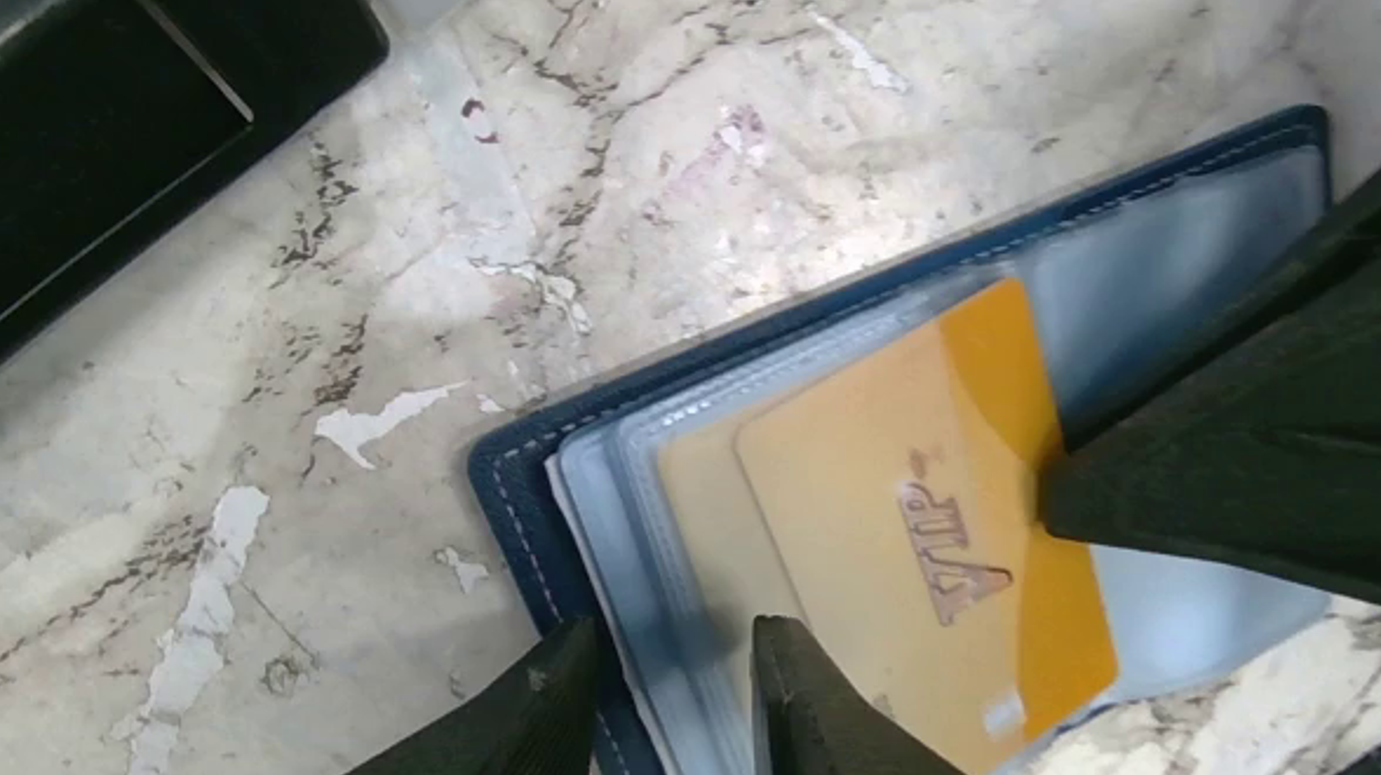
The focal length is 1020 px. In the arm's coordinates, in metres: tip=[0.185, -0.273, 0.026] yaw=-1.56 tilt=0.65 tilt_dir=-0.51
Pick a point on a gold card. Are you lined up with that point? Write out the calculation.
Gold card: at (898, 456)
Going straight down, the gripper lands at: (657, 615)
Gap right in the image ≈ 0.040 m
Gap up in the image ≈ 0.022 m
Image right, in the arm's axes = (cos(yaw), sin(yaw)) = (cos(-1.56), sin(-1.56)) = (0.011, -1.000)
Image up, in the arm's axes = (-sin(yaw), cos(yaw)) = (1.000, 0.011)
Move = gap right × image right + gap up × image up = 0.040 × (0.011, -1.000) + 0.022 × (1.000, 0.011) = (0.022, -0.040) m
Goal = tip + move = (0.185, -0.273) + (0.022, -0.040) = (0.207, -0.313) m
Distance to move = √(0.022² + (-0.040)²) = 0.046 m
Lined up (within 0.02 m)? 0.046 ≥ 0.02, so no
